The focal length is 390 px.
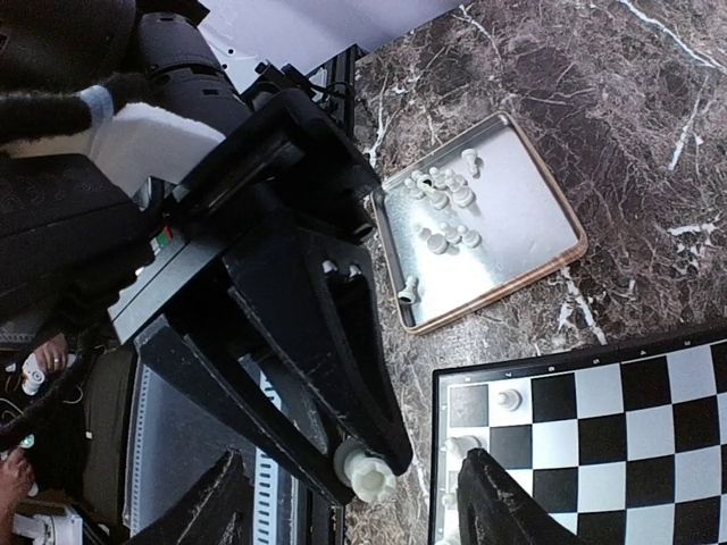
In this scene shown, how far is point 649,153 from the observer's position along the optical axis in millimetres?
244

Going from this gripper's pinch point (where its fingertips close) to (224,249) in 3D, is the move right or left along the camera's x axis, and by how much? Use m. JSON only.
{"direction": "left", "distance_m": 0.032}

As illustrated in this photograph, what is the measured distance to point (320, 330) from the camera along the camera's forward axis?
0.093 m

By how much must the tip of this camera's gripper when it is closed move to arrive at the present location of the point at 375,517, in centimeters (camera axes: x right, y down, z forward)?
(1.9, 15.7, 19.6)

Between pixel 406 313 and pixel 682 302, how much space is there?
8.94 inches

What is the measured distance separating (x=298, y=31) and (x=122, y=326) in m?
0.634

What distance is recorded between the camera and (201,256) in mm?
95

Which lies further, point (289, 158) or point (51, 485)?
point (51, 485)

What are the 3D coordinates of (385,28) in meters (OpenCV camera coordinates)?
(0.055, -0.410, 0.565)

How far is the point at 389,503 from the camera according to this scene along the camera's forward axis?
0.944 feet

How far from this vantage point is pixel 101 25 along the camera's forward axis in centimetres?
9.0

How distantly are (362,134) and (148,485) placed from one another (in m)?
0.640

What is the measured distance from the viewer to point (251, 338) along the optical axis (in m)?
0.118

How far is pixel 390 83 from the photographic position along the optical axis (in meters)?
0.484

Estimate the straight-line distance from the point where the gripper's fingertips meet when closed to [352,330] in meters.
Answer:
0.046

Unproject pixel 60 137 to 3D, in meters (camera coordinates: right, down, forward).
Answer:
(-0.045, -0.021, 0.046)

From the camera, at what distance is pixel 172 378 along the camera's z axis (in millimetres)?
102

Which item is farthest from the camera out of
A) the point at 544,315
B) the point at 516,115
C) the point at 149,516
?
the point at 149,516

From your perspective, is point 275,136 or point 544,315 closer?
point 275,136

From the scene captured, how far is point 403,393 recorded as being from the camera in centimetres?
32.0

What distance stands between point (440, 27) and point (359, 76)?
0.470 ft

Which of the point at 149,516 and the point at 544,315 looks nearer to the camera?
the point at 544,315

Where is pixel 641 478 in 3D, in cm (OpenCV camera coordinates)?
(17.7, 12.6, 17.0)

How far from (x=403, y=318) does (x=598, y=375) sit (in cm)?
17.0

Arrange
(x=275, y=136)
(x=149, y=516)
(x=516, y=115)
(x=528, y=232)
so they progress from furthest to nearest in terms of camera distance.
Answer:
(x=149, y=516) > (x=516, y=115) > (x=528, y=232) > (x=275, y=136)

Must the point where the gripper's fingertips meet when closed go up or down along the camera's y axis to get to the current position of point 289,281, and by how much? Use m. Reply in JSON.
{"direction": "up", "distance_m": 0.050}

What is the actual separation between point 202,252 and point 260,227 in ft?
0.057
